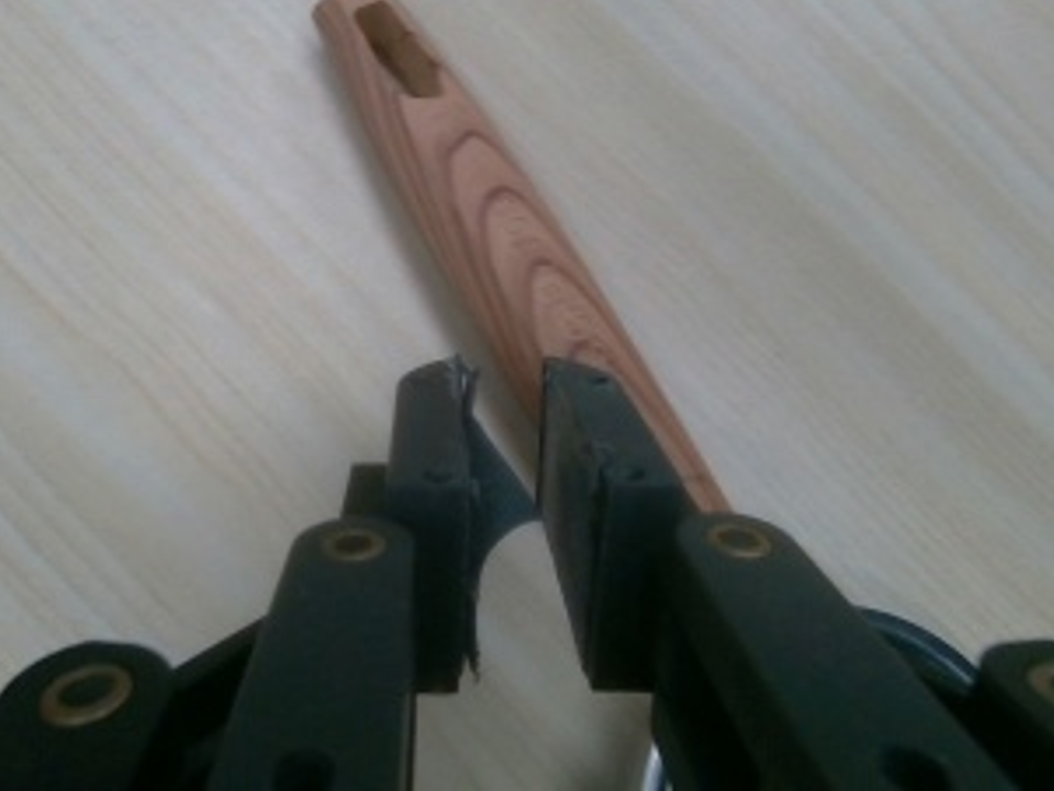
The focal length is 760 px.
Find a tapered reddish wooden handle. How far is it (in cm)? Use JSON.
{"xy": [505, 243], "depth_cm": 12.4}
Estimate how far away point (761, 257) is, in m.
0.149
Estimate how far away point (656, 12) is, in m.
0.156
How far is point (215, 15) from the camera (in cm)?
15.1
